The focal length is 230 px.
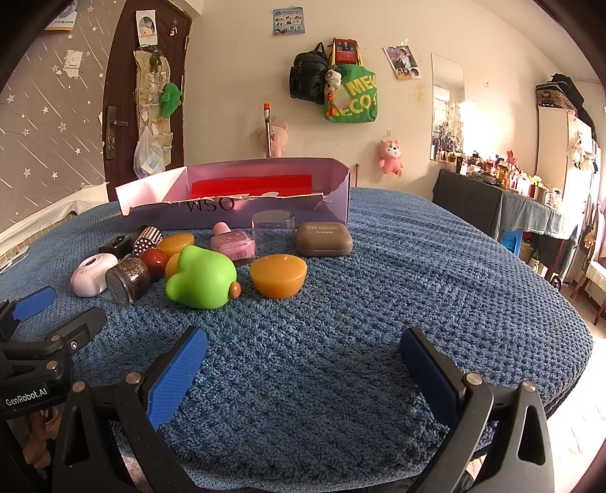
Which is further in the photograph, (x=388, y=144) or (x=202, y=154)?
(x=202, y=154)

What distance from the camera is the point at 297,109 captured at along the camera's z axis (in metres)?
1.242

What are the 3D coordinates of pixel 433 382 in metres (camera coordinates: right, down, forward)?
(0.049, 0.045, 0.069)

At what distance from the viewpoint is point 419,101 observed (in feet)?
3.822

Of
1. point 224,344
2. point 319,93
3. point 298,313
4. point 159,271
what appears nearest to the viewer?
point 224,344

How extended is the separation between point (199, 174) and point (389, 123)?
4.468 ft

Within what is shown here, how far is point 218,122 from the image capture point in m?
1.280

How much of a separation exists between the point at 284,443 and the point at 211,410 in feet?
0.108

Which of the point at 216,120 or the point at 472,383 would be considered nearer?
the point at 472,383

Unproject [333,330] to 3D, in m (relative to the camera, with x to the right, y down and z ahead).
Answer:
(0.016, 0.036, 0.121)

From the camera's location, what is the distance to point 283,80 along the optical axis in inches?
44.92

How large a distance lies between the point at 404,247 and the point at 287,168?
0.988 ft

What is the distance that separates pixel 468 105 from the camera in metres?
1.128

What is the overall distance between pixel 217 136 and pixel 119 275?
1551 mm

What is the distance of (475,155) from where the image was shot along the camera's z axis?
123.9cm

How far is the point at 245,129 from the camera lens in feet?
4.298

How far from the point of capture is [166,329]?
11.6cm
